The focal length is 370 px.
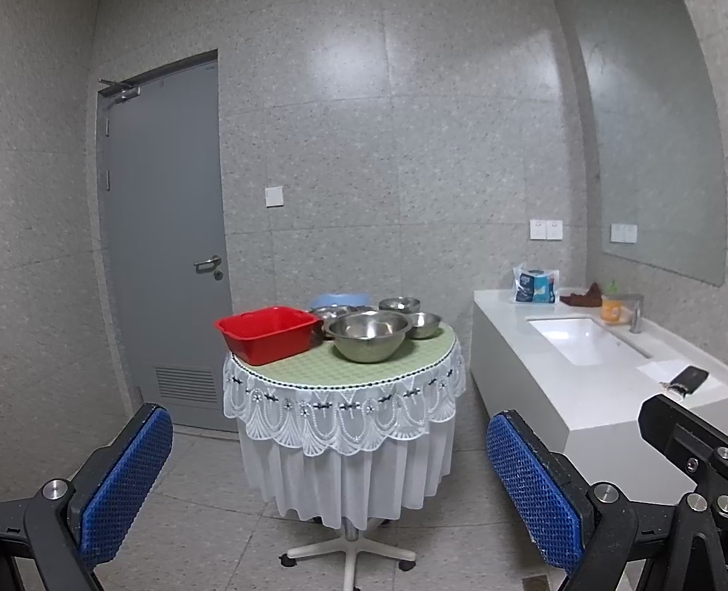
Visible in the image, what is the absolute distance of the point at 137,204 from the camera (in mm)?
1873

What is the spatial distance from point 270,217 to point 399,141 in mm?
704

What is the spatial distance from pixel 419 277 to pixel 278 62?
4.092 ft

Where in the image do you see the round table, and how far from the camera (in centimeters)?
[345, 369], 91.1 centimeters

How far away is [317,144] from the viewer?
168.0 centimetres

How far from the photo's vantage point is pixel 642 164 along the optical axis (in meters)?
1.07

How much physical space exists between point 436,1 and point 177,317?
218.9 cm

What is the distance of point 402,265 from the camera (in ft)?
5.82

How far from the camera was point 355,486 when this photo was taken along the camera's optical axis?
0.90 m

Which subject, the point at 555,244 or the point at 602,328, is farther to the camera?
the point at 555,244

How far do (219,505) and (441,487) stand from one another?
101.7cm

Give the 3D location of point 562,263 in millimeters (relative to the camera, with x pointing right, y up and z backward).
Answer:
(959, 154, -1686)

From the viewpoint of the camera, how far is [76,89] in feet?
5.12

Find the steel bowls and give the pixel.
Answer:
(369, 334)

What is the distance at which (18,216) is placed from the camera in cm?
130.2

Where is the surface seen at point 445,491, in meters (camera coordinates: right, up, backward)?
(0.383, -0.875, -1.558)

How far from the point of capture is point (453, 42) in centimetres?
149.3

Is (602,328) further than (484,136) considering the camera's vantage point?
No

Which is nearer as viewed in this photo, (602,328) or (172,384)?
(602,328)
